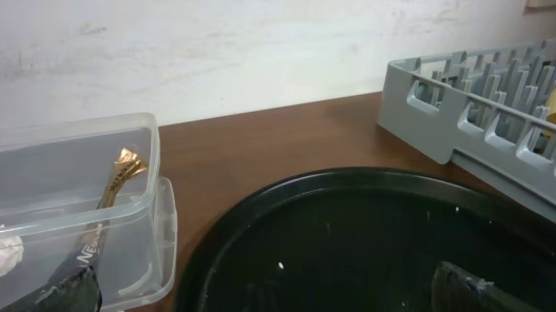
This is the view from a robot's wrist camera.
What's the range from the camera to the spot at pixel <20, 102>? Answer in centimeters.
about 51.0 cm

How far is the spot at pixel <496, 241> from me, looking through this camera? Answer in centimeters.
about 34.0 cm

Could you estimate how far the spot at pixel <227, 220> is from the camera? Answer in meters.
about 0.352 m

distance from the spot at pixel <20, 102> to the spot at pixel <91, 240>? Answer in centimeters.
about 40.6 cm

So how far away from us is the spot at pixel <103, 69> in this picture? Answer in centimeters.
about 53.1 cm

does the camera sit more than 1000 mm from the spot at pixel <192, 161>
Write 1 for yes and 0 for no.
0

